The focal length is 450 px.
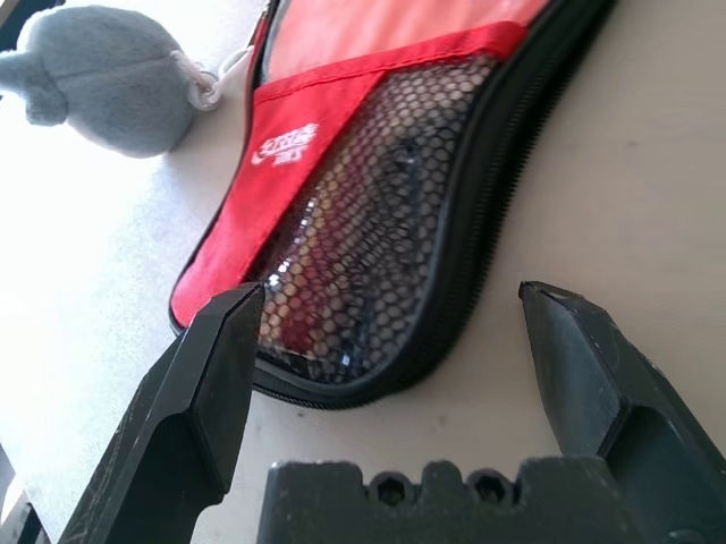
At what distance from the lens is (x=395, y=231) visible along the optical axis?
13.4 cm

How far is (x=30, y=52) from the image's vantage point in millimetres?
221

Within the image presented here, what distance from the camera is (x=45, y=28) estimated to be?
22.1 cm

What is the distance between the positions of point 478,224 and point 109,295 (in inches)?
9.24

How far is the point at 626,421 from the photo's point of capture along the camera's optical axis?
3.02 inches

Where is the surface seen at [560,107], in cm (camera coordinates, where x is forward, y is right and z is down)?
(14.5, 6.7, -5.4)

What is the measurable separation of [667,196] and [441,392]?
0.08 m

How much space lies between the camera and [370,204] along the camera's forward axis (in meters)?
0.14

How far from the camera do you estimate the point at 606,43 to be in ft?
0.47

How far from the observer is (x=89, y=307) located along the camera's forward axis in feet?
0.92

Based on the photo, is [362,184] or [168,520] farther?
[362,184]

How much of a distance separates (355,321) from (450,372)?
0.107ft

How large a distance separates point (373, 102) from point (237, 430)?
119 millimetres

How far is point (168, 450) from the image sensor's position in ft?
0.26

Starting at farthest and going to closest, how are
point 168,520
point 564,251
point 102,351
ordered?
point 102,351 > point 564,251 > point 168,520

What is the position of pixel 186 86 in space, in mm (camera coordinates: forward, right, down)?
(269, -102, -112)

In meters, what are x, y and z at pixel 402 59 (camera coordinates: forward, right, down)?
(0.164, 0.017, -0.078)

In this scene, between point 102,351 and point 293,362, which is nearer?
point 293,362

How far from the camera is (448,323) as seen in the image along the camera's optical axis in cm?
12.9

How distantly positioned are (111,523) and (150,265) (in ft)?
0.72

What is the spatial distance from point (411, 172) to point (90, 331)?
0.752 feet

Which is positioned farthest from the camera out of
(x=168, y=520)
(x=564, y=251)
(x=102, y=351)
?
(x=102, y=351)

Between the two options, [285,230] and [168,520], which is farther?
[285,230]
